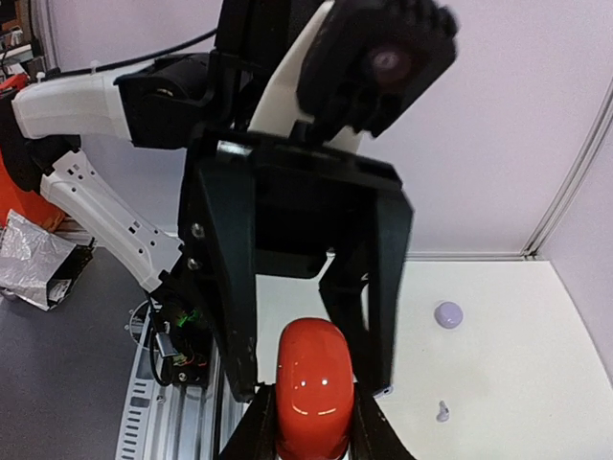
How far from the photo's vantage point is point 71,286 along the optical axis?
48.1 centimetres

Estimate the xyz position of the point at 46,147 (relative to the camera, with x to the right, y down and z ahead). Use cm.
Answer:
(-29.3, -9.2, 27.7)

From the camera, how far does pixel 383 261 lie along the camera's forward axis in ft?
0.387

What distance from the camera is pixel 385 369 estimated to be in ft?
0.334

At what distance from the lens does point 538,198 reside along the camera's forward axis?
1.990 feet

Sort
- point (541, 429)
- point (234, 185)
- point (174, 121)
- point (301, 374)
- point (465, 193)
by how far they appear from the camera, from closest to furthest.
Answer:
point (301, 374), point (234, 185), point (174, 121), point (541, 429), point (465, 193)

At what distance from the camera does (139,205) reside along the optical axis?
59.6cm

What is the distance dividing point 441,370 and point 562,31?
600 millimetres

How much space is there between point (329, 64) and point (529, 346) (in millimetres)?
621

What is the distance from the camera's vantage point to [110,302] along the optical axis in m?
0.480

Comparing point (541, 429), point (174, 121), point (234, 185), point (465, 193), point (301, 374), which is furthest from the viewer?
point (465, 193)

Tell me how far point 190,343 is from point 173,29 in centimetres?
44.1

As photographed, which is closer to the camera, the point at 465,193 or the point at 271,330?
the point at 271,330

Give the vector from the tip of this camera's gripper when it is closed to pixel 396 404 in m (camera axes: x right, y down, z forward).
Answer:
(0.124, 0.197, 0.313)

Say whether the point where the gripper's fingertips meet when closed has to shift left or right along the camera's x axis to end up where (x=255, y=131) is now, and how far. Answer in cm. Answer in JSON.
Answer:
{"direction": "left", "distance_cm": 2.4}

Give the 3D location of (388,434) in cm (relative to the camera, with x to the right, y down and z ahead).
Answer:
(1.8, 4.7, 6.3)

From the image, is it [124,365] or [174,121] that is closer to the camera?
[174,121]

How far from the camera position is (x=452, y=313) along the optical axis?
51.5 centimetres

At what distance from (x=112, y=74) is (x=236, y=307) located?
0.722 ft

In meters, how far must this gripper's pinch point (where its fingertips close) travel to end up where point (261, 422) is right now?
0.027

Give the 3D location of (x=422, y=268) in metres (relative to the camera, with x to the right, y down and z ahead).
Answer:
(0.223, 0.078, 0.606)

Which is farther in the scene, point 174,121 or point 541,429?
point 541,429

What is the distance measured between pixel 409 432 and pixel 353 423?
0.397 metres

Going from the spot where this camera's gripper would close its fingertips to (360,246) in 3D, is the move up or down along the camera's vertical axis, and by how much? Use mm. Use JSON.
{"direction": "up", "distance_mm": 45}

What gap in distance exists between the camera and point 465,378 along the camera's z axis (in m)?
0.437

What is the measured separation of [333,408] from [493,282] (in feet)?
2.118

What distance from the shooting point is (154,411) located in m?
0.364
